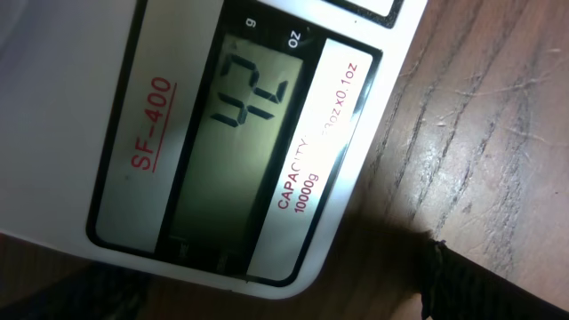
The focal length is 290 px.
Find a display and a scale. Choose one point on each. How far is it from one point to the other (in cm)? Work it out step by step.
Display: pixel (258, 71), depth: about 7.0 cm
Scale: pixel (192, 108), depth: about 7.0 cm
Difference in the image plane: about 1.8 cm
Depth difference = 7.0 - 7.0 = 0.0 cm
Straight-line distance = sqrt(difference in the image plane^2 + depth difference^2) = sqrt(1.8^2 + 0.0^2) = 1.8 cm
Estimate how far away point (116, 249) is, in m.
0.076
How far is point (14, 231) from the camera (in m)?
0.074
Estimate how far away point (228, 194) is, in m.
0.075
